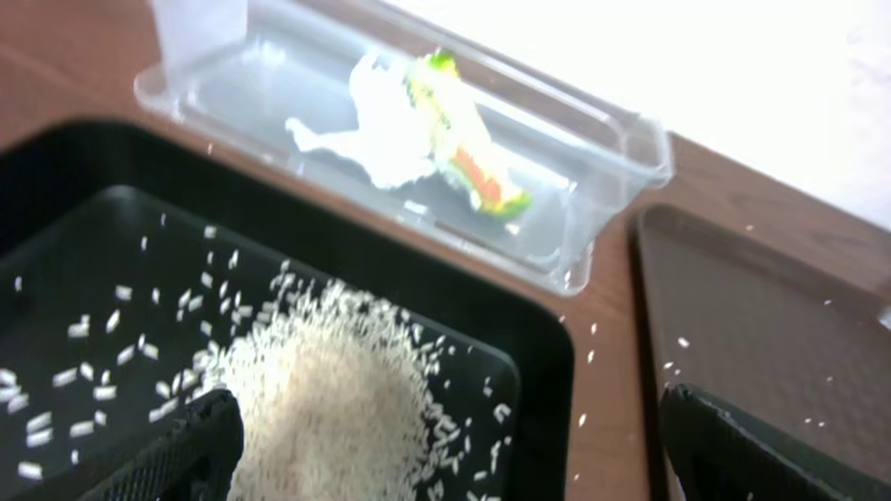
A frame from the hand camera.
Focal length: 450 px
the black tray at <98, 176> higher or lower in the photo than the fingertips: higher
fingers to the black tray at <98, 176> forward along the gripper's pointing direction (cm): 15.5
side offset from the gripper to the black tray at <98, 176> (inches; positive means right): -7.2
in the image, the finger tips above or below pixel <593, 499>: above
